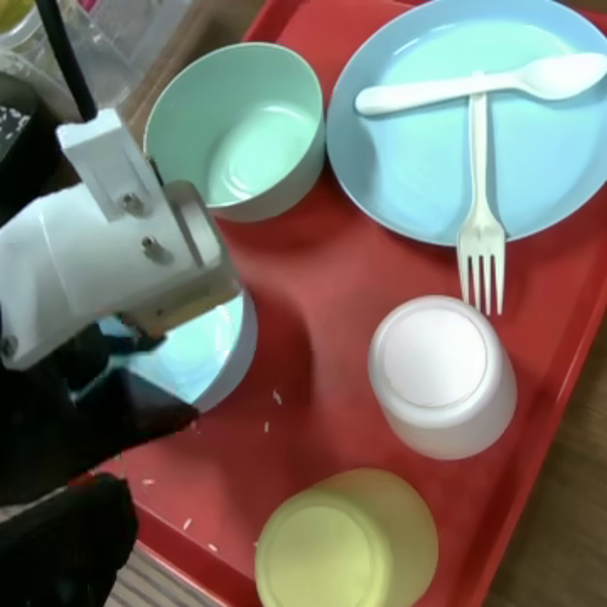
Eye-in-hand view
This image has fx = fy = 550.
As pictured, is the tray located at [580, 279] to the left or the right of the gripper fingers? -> Right.
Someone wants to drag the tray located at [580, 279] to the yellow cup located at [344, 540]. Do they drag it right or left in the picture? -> Left.
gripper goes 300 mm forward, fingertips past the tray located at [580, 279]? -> Yes.
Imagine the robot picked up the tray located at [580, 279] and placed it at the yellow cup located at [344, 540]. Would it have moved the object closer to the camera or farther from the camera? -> Closer.
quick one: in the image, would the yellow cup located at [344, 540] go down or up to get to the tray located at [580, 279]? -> Up.
